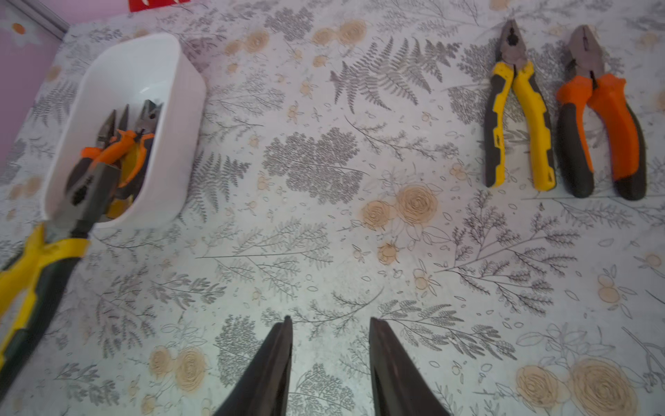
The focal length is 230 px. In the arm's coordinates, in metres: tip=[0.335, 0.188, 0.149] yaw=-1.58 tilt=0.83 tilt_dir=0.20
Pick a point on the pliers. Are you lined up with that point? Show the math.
Pliers: at (594, 88)
Where the gripper would land if it went straight down: (360, 311)
Offset right in the image ≈ 0.224 m
Offset up in the image ≈ 0.182 m
Image right, in the arm's axes = (cos(yaw), sin(yaw)) = (cos(-1.58), sin(-1.58)) = (-0.009, -1.000)
Image up, in the arm's axes = (-sin(yaw), cos(yaw)) = (1.000, -0.009)
Move = offset right × image right + offset up × image up = 0.224 × (-0.009, -1.000) + 0.182 × (1.000, -0.009) = (0.180, -0.226) m
Target = tip + move = (0.335, 0.188) + (0.180, -0.226) = (0.515, -0.038) m
Distance to move = √(0.180² + (-0.226)²) = 0.289 m
Lined up (within 0.02 m)? 0.289 ≥ 0.02, so no
